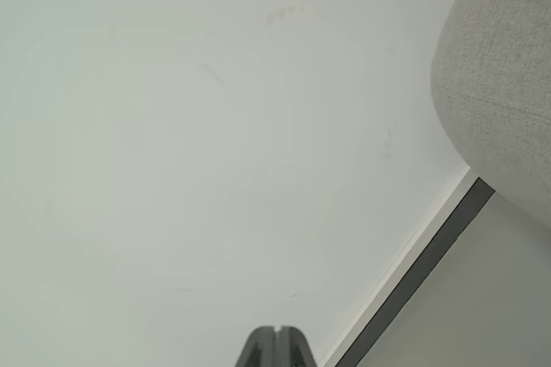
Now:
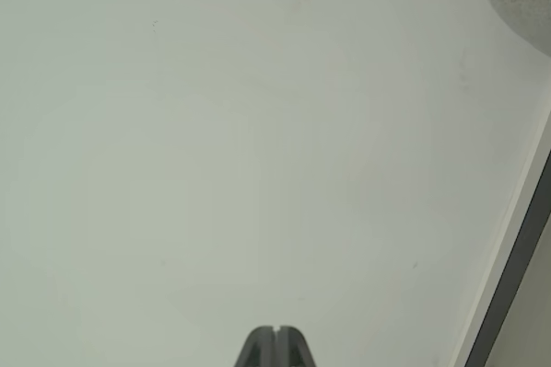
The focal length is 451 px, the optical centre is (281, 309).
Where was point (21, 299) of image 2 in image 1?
out of view
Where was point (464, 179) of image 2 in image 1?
[361, 233]
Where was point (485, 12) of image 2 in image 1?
[422, 99]
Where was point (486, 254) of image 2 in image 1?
[359, 304]
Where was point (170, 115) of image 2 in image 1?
[112, 62]
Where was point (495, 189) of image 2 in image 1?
[382, 251]
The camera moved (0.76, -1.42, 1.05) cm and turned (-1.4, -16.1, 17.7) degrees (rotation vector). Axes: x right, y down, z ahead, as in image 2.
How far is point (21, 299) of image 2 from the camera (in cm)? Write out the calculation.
Same point in image 1: out of view, so can't triangulate
Depth by eye ≈ 74.6 cm
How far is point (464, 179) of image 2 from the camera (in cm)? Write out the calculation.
Same point in image 1: (361, 233)
Lens distortion: small
Corrected for the turn = (361, 233) rotated by (1.4, 16.1, -17.7) degrees = (468, 171)
Disparity in y = 171 − 179 = -8 px, too small to triangulate
Depth by eye ≈ 68.3 cm
